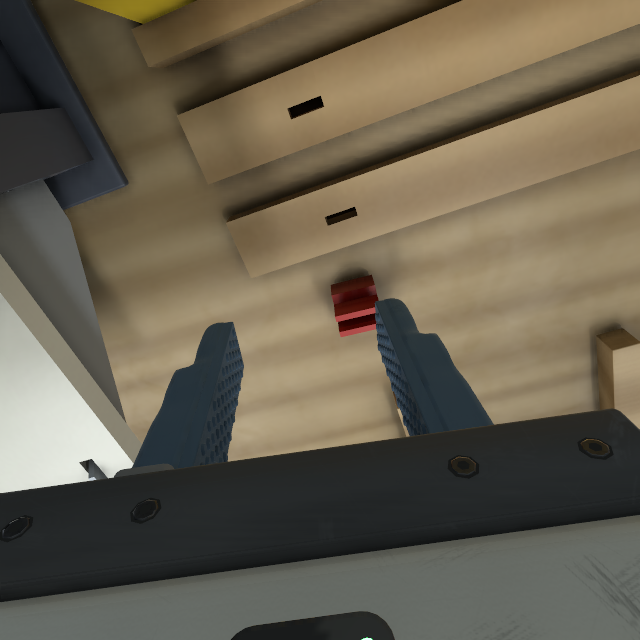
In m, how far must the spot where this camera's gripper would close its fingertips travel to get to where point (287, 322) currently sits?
0.164

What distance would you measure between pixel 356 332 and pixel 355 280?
0.132 feet

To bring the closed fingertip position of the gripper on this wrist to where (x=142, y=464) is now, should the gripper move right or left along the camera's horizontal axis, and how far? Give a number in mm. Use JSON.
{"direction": "left", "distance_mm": 35}

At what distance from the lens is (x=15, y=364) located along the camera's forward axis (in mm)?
178

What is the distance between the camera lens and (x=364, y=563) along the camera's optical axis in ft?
0.184

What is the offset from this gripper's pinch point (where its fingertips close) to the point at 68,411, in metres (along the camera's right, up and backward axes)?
(-0.105, -0.034, -0.026)

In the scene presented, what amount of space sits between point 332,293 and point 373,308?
0.033 metres

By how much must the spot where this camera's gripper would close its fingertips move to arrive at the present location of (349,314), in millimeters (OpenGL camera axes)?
(24, 9, -119)

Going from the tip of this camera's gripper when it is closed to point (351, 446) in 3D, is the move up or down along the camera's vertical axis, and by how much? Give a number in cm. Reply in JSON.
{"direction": "down", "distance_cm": 1.7}

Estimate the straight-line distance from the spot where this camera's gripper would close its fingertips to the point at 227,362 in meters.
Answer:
0.035

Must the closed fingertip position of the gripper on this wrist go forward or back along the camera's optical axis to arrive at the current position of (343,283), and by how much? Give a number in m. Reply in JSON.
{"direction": "forward", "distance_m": 0.144}

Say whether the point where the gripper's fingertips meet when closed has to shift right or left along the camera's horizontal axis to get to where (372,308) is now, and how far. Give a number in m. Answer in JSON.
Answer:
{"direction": "right", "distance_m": 0.038}

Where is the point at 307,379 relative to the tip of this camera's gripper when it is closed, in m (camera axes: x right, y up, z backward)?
(-0.005, -0.042, -0.188)

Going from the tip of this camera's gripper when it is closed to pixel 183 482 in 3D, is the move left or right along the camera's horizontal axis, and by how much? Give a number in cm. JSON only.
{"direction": "left", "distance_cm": 1.8}

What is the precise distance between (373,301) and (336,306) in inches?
1.00

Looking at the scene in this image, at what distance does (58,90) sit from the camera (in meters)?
0.245

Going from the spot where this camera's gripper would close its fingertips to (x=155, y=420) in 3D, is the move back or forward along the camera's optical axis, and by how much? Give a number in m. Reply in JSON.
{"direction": "back", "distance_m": 0.053}

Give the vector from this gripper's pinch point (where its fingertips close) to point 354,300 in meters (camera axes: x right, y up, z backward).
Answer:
(0.028, 0.019, -0.133)

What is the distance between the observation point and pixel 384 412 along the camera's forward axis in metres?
0.368

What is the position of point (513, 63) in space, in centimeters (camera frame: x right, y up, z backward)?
(10.4, 13.8, -23.6)
